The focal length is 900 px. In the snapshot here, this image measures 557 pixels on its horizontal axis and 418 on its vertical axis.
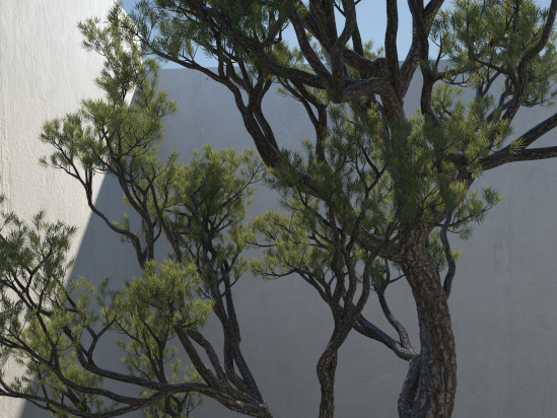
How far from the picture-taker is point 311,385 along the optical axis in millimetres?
6223

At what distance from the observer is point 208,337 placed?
248 inches

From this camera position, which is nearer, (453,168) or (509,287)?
(453,168)

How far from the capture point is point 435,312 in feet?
11.1

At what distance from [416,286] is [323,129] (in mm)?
790

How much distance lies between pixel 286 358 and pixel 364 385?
0.57m

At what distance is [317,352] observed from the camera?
6.24 meters

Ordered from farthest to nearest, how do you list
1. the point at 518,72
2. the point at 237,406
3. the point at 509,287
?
the point at 509,287 > the point at 237,406 > the point at 518,72

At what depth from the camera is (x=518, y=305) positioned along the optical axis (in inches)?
244

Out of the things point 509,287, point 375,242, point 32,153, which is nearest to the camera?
point 375,242

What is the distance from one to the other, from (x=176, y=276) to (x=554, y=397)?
419 cm

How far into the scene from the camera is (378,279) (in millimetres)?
3950

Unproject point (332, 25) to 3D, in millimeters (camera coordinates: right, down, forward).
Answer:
(171, -591, 3036)

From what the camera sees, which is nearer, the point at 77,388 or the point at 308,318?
the point at 77,388

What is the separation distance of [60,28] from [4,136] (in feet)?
3.37

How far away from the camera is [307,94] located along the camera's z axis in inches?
130

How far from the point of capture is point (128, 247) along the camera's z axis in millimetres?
5916

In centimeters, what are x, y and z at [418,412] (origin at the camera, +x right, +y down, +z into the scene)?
(51, 74, 326)

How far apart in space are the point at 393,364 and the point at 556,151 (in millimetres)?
3731

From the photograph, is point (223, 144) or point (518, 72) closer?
point (518, 72)

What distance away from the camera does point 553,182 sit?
6263 millimetres

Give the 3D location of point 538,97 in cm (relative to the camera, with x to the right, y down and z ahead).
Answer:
(114, -48, 414)

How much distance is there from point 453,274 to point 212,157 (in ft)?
3.80
